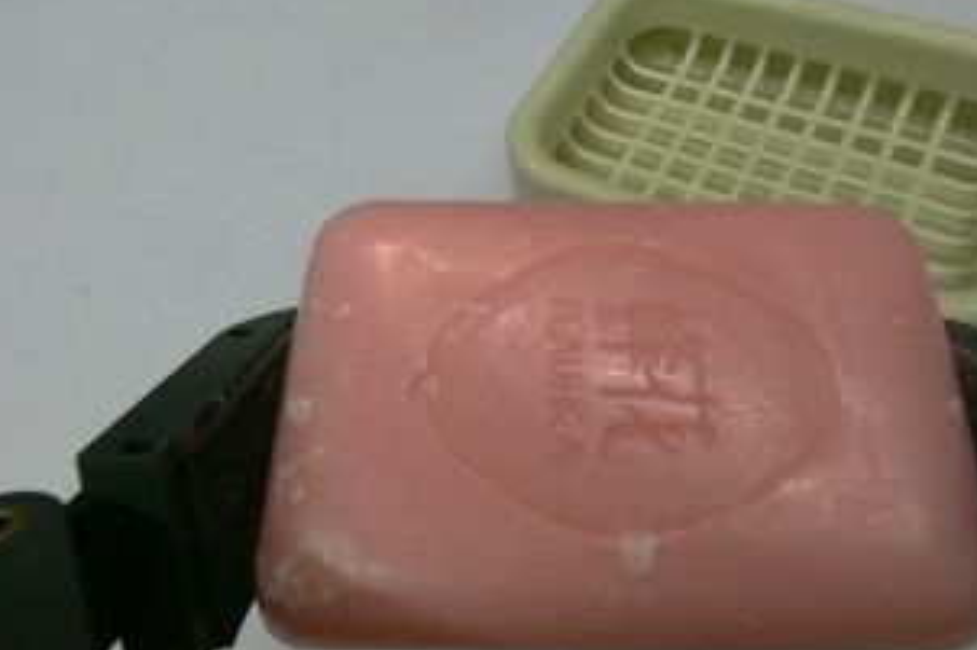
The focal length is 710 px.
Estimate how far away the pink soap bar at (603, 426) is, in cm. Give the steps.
Actual size ≈ 7.1 cm
Endpoints: (279, 426), (965, 426)
Size in the image = 965 - 279 = 686 px
Depth = focal length * actual size / size in the image = 710 * 7.1 / 686 = 7.3 cm
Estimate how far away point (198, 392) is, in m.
0.073
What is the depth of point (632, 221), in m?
0.082
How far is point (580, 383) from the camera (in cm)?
7.3
